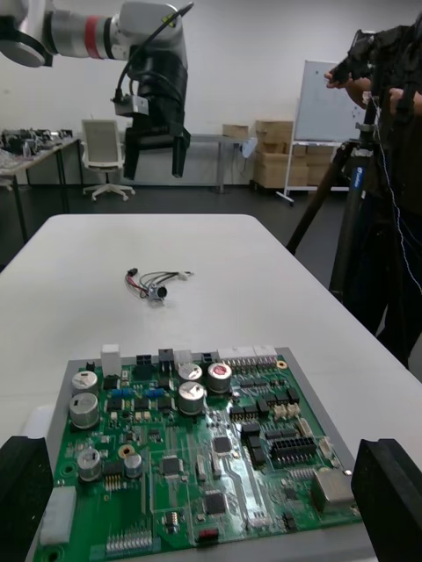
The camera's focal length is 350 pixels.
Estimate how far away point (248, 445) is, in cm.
21.8
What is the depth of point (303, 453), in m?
0.214
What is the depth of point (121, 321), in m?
0.608
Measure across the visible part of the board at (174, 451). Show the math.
Real size: about 16.9 cm
Edges: (55, 469), (322, 429)
Apparent size = sqrt((322 - 55)^2 + (469 - 429)^2) = 270 px
